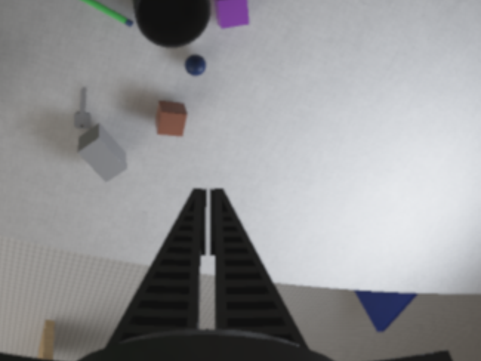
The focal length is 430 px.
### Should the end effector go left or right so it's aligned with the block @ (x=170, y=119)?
left

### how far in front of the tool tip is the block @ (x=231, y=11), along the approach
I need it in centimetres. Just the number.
34.1

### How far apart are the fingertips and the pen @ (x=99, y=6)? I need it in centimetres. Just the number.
34.8

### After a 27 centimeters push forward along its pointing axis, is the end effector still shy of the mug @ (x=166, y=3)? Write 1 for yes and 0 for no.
1

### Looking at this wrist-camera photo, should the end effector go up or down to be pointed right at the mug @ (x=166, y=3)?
up

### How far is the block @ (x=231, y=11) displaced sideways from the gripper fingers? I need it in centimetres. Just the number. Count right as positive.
2.4

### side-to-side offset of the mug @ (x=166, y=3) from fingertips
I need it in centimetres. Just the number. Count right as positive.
-4.8

